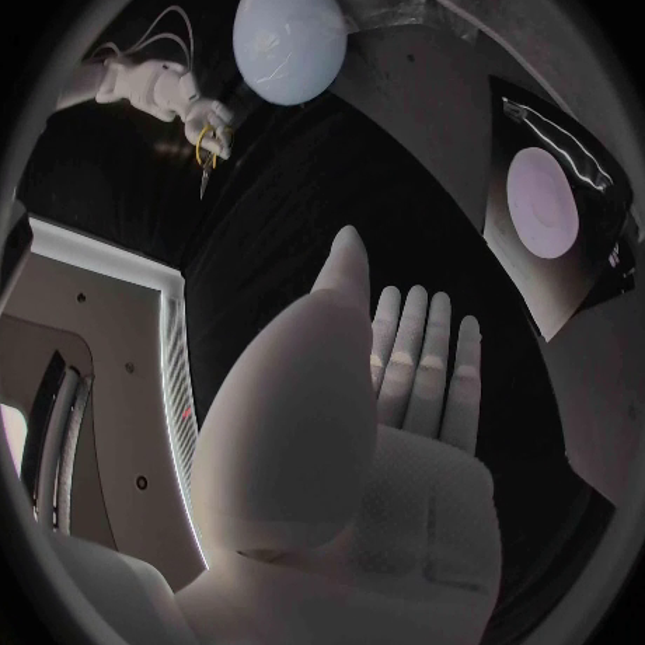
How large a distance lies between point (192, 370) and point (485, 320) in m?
1.69

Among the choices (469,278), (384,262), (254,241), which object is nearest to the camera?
(469,278)

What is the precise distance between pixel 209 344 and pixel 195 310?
36.3 centimetres

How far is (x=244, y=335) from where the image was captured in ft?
3.15

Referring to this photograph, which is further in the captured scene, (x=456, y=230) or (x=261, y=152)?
(x=261, y=152)

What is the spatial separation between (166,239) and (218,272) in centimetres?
64.1

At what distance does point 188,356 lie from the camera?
1299 millimetres

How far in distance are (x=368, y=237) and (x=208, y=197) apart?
1338 mm

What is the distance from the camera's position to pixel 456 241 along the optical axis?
49.3 cm

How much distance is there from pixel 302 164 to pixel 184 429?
1.54 metres

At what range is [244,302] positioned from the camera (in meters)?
1.00

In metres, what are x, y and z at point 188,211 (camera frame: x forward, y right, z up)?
(1.212, -1.071, 0.715)

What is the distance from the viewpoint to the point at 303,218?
84.4 cm

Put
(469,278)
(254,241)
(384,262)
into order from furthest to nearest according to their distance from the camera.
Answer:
(254,241)
(384,262)
(469,278)

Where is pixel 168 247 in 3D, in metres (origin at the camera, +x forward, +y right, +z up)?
(1.295, -1.329, 0.523)

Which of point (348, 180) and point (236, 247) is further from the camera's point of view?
point (236, 247)

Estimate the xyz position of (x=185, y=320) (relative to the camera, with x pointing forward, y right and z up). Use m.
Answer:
(1.402, -1.179, 0.019)

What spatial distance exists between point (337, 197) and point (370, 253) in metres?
0.28

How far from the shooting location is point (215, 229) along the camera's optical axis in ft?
4.40

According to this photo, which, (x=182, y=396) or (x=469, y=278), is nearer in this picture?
(x=469, y=278)

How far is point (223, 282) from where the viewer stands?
3.780 feet

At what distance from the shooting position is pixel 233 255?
3.716ft

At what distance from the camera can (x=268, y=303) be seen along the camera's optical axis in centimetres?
89.2
